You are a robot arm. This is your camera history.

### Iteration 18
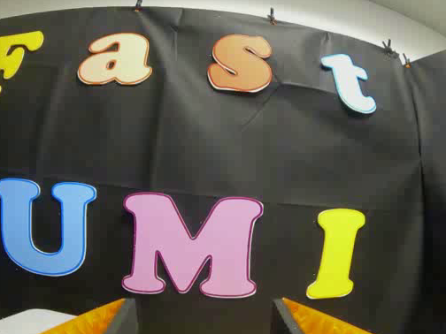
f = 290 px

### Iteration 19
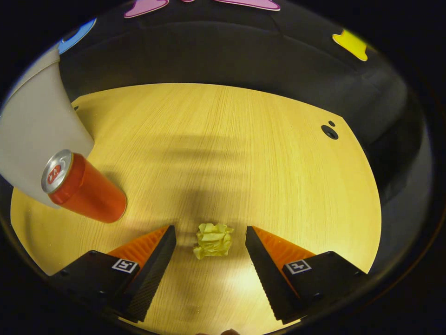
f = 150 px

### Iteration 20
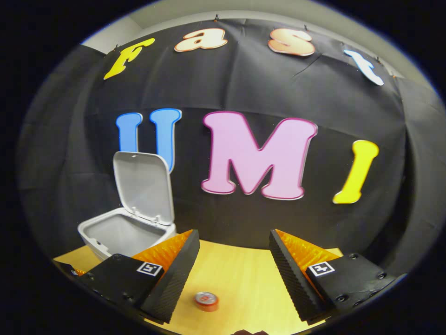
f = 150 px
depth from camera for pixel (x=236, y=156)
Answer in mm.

~486 mm.

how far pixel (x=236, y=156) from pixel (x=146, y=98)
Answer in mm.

~476 mm.

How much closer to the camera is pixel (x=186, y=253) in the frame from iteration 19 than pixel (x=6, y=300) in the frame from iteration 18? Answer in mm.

459 mm.

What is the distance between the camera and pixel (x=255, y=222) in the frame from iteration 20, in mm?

~542 mm.

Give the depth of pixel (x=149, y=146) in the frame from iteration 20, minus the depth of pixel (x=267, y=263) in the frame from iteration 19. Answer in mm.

461 mm.

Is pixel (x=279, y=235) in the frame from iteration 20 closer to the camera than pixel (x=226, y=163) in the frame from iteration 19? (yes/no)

Yes.

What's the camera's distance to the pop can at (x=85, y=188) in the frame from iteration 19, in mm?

~80 mm.

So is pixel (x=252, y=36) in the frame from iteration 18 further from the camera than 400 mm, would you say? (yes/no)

Yes.

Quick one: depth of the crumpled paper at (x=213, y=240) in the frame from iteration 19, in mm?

~127 mm.

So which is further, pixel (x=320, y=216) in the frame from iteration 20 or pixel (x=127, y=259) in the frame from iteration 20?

Pixel (x=320, y=216) in the frame from iteration 20.

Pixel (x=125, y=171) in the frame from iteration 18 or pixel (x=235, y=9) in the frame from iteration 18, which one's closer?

Pixel (x=125, y=171) in the frame from iteration 18.

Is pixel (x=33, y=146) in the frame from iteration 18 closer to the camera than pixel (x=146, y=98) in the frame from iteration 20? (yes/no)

No.

